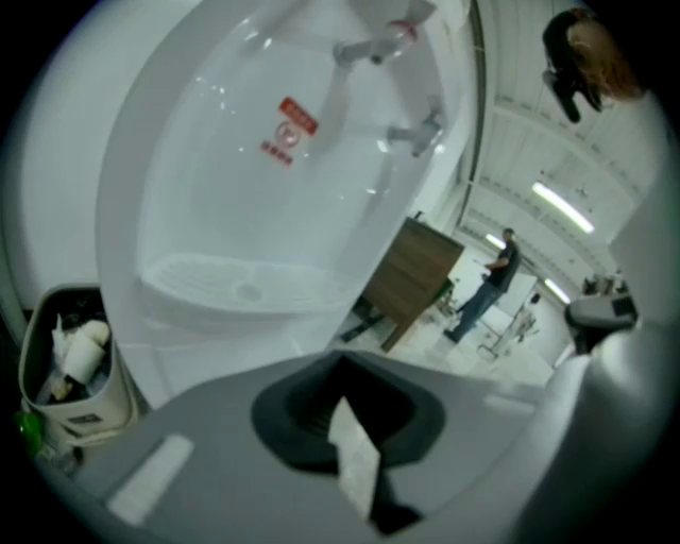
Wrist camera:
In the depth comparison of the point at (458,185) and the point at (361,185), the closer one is the point at (361,185).
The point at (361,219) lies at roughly 21.6 cm from the camera.
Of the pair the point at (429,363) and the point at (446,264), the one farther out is the point at (429,363).
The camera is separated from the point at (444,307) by 347.4 cm.
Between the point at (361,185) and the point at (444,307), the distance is 425.3 cm.
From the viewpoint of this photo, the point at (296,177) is 12.2 cm away.
